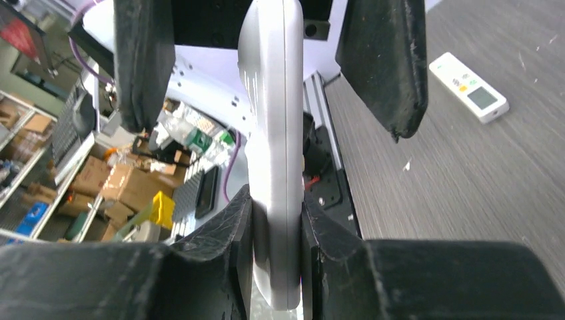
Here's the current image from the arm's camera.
How far does the slim white remote seen at (469, 87) sit from the surface at (66, 259)? Roughly is fine. approximately 48 centimetres
Taking depth into account, what's the distance between the surface at (389, 169) and the surface at (535, 187)? Roughly is fine. approximately 18 centimetres
Say the depth of the slim white remote seen at (469, 87). Roughly is fine. approximately 41 centimetres
Tell me which of the surface at (240, 118) and the surface at (212, 136) sits nearer to the lens. the surface at (240, 118)
How far does the surface at (545, 188) sit from the surface at (212, 136)? Roughly is fine. approximately 76 centimetres
Need to know if the surface at (66, 259) is further from the camera than the surface at (545, 188). Answer yes or no. no
